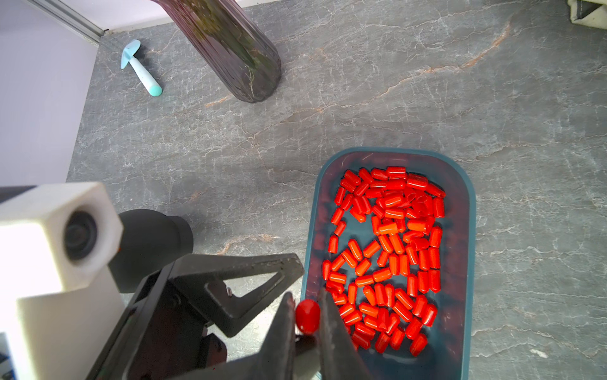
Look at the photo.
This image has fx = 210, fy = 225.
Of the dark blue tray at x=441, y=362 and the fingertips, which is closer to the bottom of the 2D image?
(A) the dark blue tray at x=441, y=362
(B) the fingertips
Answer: (A) the dark blue tray at x=441, y=362
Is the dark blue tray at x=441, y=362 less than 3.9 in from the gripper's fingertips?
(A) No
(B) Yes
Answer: (A) No
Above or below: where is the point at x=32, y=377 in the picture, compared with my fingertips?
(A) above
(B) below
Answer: (B) below
